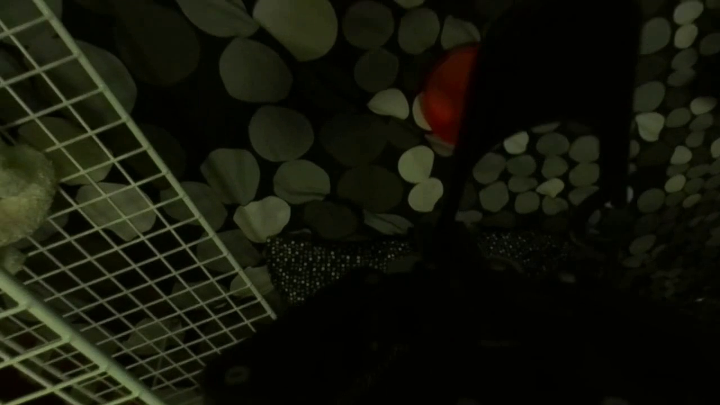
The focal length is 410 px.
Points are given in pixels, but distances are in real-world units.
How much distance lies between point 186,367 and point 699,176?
0.892 metres

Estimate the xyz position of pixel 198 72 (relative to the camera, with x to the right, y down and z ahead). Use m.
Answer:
(-0.180, -0.145, 0.454)

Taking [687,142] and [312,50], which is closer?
[312,50]

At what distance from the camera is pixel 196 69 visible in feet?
1.479

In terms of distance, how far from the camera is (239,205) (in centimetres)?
56.4

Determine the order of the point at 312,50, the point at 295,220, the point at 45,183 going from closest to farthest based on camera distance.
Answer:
the point at 45,183 < the point at 312,50 < the point at 295,220

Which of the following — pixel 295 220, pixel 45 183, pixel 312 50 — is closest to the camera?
pixel 45 183

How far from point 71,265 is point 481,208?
57.4 centimetres

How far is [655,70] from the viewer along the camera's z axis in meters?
0.545

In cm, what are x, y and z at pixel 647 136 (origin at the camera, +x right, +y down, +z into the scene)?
(41.9, -10.0, 60.8)

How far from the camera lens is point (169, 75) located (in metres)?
0.446

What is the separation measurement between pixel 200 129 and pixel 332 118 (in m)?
0.159

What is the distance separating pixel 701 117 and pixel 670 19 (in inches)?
7.06

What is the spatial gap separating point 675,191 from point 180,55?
2.513 ft

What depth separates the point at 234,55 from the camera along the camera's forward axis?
0.449 metres

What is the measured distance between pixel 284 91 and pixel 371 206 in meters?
0.215

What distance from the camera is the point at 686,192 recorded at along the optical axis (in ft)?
2.262

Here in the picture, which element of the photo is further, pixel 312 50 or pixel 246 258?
pixel 246 258

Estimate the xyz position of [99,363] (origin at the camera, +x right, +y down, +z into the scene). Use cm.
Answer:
(-13.6, 8.3, 21.4)

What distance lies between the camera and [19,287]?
0.179 m

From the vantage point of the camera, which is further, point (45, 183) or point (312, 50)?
point (312, 50)

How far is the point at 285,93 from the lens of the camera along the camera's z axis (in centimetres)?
48.7

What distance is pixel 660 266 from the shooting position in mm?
808
